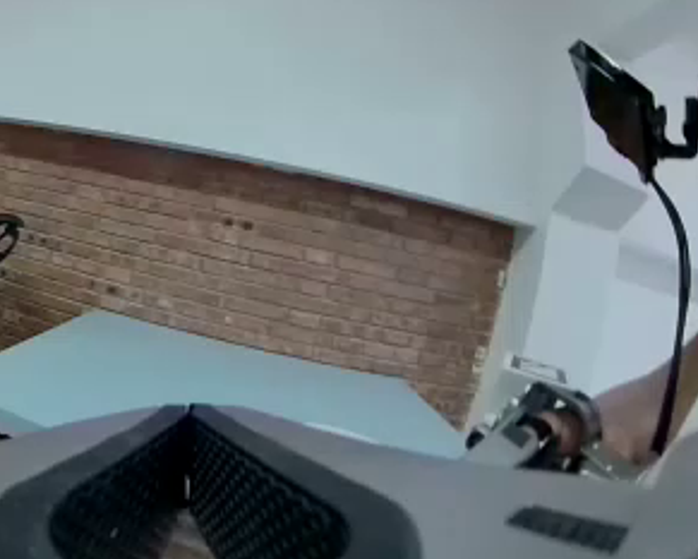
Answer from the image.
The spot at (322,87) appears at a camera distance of 46 inches.
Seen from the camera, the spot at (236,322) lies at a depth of 50 inches.
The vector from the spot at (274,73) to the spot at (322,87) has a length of 7 inches.
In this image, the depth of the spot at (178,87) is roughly 40 inches.
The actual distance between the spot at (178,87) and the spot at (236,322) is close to 34 inches.
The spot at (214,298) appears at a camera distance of 49 inches.
